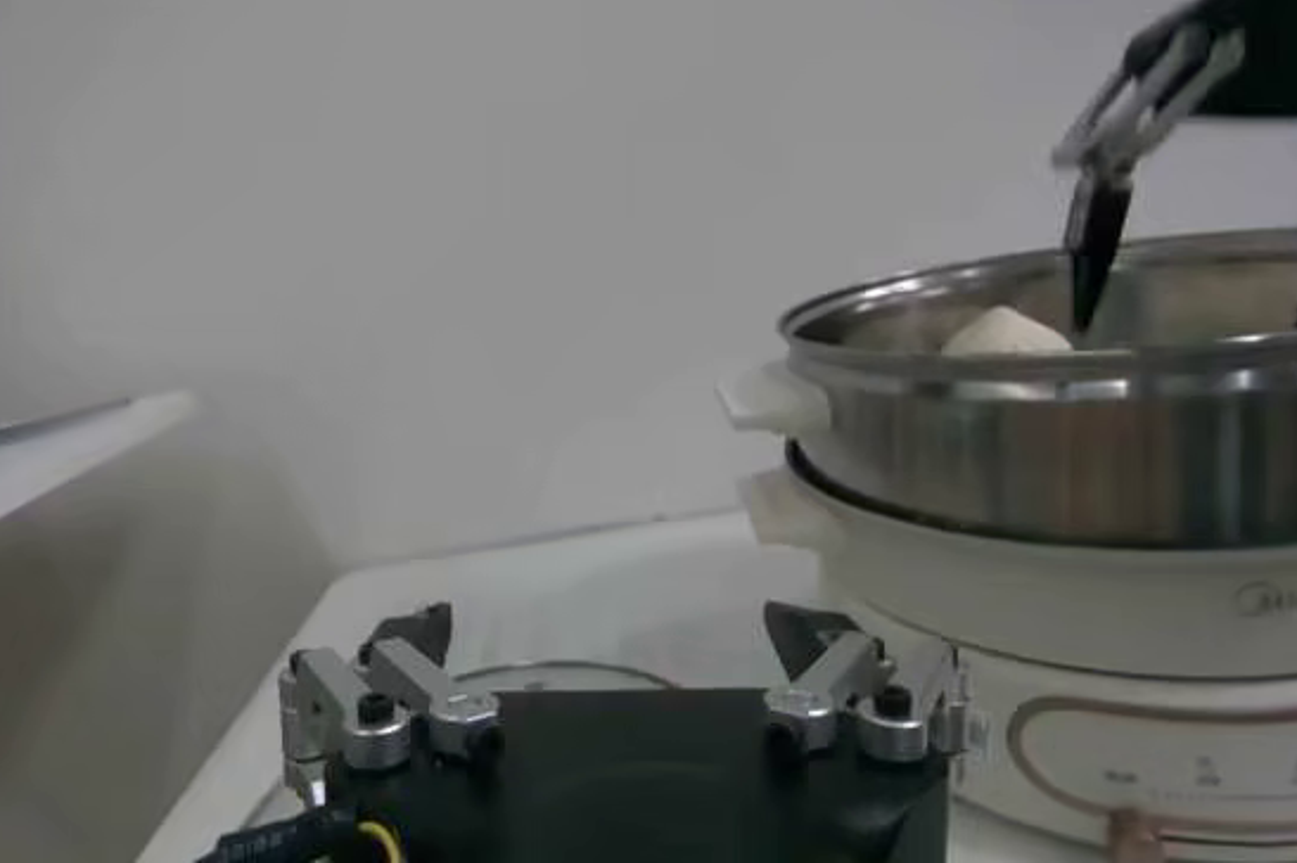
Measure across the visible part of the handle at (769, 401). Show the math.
Actual size ≈ 4.5 cm
Endpoints: (727, 412), (822, 389)
Apparent size = sqrt((822 - 727)^2 + (412 - 389)^2) = 98 px
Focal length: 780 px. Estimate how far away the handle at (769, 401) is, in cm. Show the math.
Distance from the camera = focal length * actual size / apparent size = 780 * 4.5 / 98 = 35.8 cm
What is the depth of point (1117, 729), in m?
0.30
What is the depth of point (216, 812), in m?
0.46
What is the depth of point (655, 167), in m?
0.66
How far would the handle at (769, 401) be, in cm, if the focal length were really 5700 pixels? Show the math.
Distance from the camera = focal length * actual size / apparent size = 5700 * 4.5 / 98 = 261.7 cm
